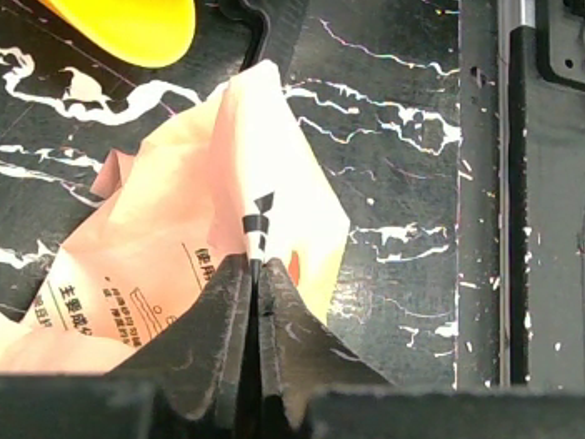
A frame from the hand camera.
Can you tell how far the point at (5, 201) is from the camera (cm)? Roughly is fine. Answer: 27 cm
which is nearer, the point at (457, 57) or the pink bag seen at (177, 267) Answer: the pink bag seen at (177, 267)
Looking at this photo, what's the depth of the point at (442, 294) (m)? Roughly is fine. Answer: 0.34 m
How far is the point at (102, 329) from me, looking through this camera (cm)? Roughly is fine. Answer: 19 cm
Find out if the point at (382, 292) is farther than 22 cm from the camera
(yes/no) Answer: yes
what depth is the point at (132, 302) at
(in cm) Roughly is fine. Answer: 18 cm
